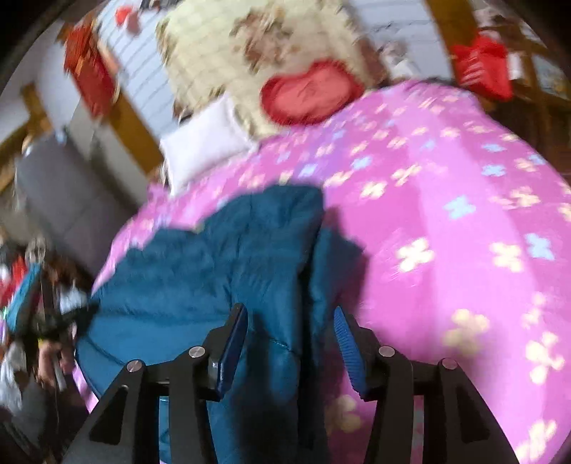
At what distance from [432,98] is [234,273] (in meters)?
0.641

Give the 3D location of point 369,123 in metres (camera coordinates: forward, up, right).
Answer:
(0.482, 0.346, 0.221)

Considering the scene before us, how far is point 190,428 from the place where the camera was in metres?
0.040

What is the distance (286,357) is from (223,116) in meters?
0.985

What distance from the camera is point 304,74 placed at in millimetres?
743

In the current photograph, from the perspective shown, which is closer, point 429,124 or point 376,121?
point 429,124

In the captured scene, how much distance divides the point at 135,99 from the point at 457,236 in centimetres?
171.8

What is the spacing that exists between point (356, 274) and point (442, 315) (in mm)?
92

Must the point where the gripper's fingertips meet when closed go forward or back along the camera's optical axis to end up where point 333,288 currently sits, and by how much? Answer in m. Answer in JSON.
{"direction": "forward", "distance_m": 0.024}

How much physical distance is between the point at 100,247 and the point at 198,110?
1138 mm

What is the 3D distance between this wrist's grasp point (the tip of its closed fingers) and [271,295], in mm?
18

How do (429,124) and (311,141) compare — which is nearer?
(429,124)

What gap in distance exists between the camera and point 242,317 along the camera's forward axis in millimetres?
104

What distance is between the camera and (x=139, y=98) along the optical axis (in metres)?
0.926

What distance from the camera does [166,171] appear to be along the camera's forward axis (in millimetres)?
1011

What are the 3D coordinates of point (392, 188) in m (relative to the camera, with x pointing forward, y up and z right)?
(0.265, 0.089, 0.143)

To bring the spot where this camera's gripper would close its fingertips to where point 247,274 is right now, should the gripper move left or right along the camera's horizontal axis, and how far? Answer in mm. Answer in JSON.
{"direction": "left", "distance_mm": 30}

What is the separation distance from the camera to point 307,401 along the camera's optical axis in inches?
4.58

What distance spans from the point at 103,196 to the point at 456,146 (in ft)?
6.282

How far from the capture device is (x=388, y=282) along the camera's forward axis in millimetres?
181

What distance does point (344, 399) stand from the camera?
0.130 meters

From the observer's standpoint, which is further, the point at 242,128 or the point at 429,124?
the point at 242,128

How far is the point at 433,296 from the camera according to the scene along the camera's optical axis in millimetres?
151

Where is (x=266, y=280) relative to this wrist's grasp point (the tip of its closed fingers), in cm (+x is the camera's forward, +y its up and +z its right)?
(2.2, 1.8, -1.5)

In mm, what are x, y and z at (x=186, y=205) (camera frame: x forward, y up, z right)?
(651, 155, -325)

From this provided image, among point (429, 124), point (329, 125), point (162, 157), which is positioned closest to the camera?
point (429, 124)

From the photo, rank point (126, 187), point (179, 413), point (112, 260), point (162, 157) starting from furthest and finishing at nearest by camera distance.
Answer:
1. point (126, 187)
2. point (162, 157)
3. point (112, 260)
4. point (179, 413)
